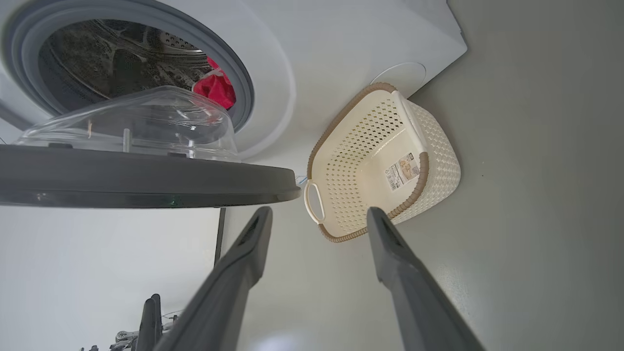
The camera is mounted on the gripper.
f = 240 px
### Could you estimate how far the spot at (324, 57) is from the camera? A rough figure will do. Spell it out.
thirty-six centimetres

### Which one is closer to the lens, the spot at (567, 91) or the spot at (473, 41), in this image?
the spot at (567, 91)

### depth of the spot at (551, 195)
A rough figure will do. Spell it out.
thirty-two centimetres

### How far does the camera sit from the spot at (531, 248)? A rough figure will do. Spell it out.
thirty-four centimetres

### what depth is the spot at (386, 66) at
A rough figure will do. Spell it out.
thirty-nine centimetres

